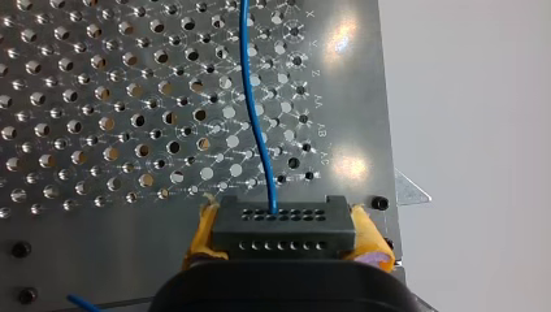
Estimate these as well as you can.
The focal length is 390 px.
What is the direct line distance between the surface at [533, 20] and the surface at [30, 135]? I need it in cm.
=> They're about 37.3 centimeters apart.
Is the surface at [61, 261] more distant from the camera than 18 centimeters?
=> Yes.
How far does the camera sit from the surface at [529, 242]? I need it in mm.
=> Its depth is about 316 millimeters.
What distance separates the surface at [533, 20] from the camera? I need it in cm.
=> Close to 30.3 centimeters.
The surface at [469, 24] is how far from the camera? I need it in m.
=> The depth is 0.296 meters.
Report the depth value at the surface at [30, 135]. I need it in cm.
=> About 25.2 centimeters from the camera.
